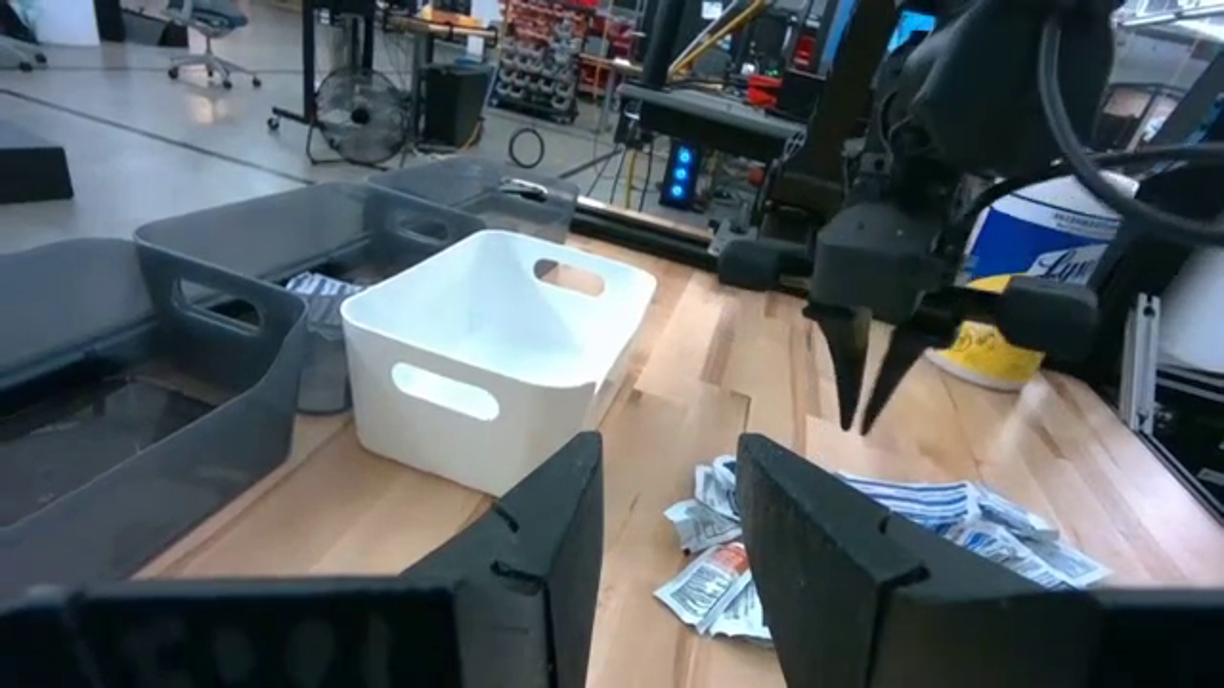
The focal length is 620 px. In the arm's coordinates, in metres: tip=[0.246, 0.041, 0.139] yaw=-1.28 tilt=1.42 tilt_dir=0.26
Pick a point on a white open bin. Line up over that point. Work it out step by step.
White open bin: pixel (496, 344)
Going straight down, the gripper lands: below the image
Error right in the image ≈ -0.069 m
Error up in the image ≈ 0.317 m
Image right, in the arm's axes = (cos(yaw), sin(yaw)) = (cos(-1.28), sin(-1.28)) = (0.287, -0.958)
Image up, in the arm's axes = (-sin(yaw), cos(yaw)) = (0.958, 0.287)
Move = error right × image right + error up × image up = -0.069 × (0.287, -0.958) + 0.317 × (0.958, 0.287) = (0.284, 0.157) m
Goal = tip + move = (0.246, 0.041) + (0.284, 0.157) = (0.530, 0.198) m
Distance to move = √(0.284² + 0.157²) = 0.325 m
Already lined up (within 0.02 m)? 0.325 ≥ 0.02, so no
